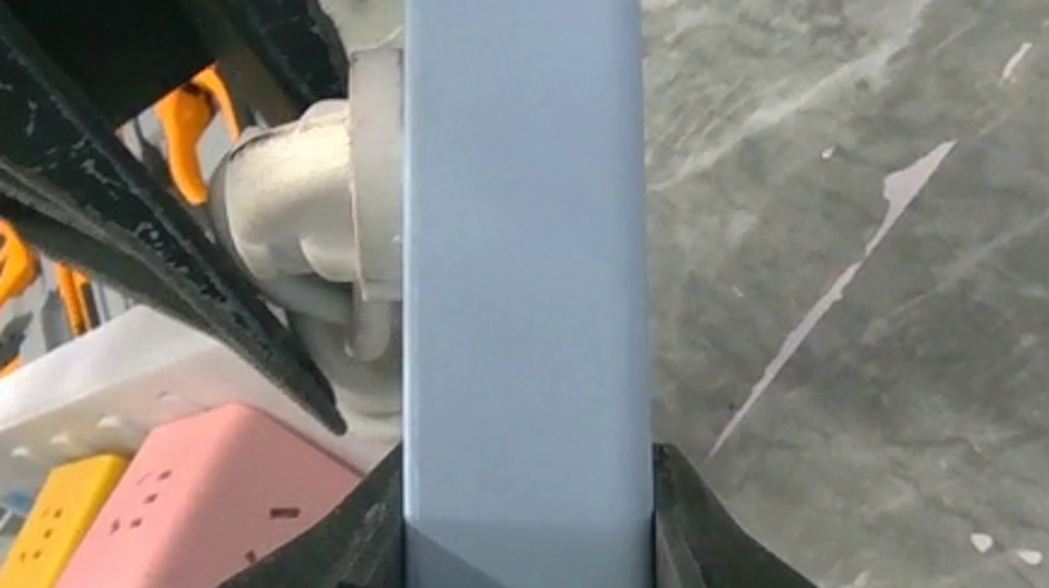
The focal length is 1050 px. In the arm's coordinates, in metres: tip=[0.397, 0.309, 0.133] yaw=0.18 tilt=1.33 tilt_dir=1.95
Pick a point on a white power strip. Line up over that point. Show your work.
White power strip: at (145, 372)
Spot straight below the gripper: (903, 578)
Offset right in the image ≈ -0.145 m
Offset up in the image ≈ 0.051 m
Image right, in the arm's axes = (cos(yaw), sin(yaw)) = (cos(0.18), sin(0.18)) = (0.984, 0.179)
Image up, in the arm's axes = (-sin(yaw), cos(yaw)) = (-0.179, 0.984)
Move = offset right × image right + offset up × image up = -0.145 × (0.984, 0.179) + 0.051 × (-0.179, 0.984) = (-0.152, 0.024) m
Goal = tip + move = (0.397, 0.309) + (-0.152, 0.024) = (0.245, 0.333) m
Distance to move = √((-0.152)² + 0.024²) = 0.154 m
Lined up to begin with (within 0.02 m)? 0.154 ≥ 0.02, so no
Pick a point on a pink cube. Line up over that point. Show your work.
Pink cube: at (232, 483)
Spot straight below the gripper: (903, 578)
Offset right in the image ≈ -0.117 m
Offset up in the image ≈ 0.020 m
Image right, in the arm's axes = (cos(yaw), sin(yaw)) = (cos(0.18), sin(0.18)) = (0.984, 0.179)
Image up, in the arm's axes = (-sin(yaw), cos(yaw)) = (-0.179, 0.984)
Move = offset right × image right + offset up × image up = -0.117 × (0.984, 0.179) + 0.020 × (-0.179, 0.984) = (-0.119, -0.001) m
Goal = tip + move = (0.397, 0.309) + (-0.119, -0.001) = (0.278, 0.308) m
Distance to move = √((-0.119)² + (-0.001)²) = 0.119 m
Lined up to begin with (within 0.02 m)? 0.119 ≥ 0.02, so no
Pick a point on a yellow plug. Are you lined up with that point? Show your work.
Yellow plug: at (83, 480)
Spot straight below the gripper: (903, 578)
Offset right in the image ≈ -0.211 m
Offset up in the image ≈ 0.037 m
Image right, in the arm's axes = (cos(yaw), sin(yaw)) = (cos(0.18), sin(0.18)) = (0.984, 0.179)
Image up, in the arm's axes = (-sin(yaw), cos(yaw)) = (-0.179, 0.984)
Move = offset right × image right + offset up × image up = -0.211 × (0.984, 0.179) + 0.037 × (-0.179, 0.984) = (-0.214, -0.001) m
Goal = tip + move = (0.397, 0.309) + (-0.214, -0.001) = (0.183, 0.308) m
Distance to move = √((-0.214)² + (-0.001)²) = 0.214 m
Lined up (within 0.02 m)? 0.214 ≥ 0.02, so no
